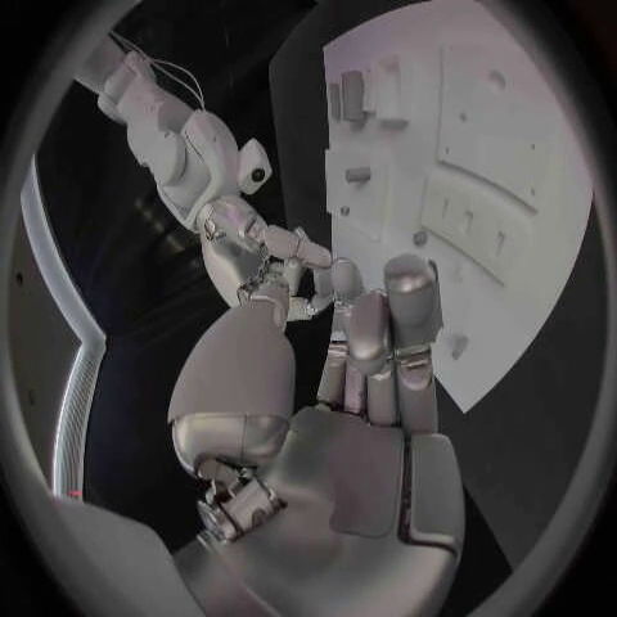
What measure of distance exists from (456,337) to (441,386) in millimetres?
84

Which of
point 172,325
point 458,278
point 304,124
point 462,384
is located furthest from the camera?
point 172,325

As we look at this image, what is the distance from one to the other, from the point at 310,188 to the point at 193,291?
119.4 cm

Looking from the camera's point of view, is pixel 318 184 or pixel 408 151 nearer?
pixel 408 151

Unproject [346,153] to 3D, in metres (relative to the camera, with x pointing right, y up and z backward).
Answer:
(0.057, 0.200, -0.233)

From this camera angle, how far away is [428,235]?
177mm

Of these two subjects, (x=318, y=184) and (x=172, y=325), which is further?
(x=172, y=325)

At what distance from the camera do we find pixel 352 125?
0.685ft

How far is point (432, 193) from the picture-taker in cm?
14.5

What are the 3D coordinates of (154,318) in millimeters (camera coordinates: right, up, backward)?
(-1180, -53, -1003)

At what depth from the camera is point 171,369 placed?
0.86m

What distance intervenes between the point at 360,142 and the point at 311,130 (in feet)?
0.56

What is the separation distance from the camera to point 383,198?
0.703 feet

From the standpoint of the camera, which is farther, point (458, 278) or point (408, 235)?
point (408, 235)

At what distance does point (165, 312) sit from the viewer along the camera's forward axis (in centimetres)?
106.9

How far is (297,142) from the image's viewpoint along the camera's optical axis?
382 millimetres

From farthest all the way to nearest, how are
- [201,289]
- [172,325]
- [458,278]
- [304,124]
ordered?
[201,289] > [172,325] > [304,124] > [458,278]

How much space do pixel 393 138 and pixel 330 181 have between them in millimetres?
153

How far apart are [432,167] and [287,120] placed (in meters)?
0.44

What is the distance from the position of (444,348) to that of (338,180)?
0.918 feet

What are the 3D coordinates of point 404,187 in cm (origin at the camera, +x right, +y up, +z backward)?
(11.9, 12.5, -18.2)

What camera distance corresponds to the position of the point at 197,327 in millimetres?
1037

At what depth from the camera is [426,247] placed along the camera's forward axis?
186 mm
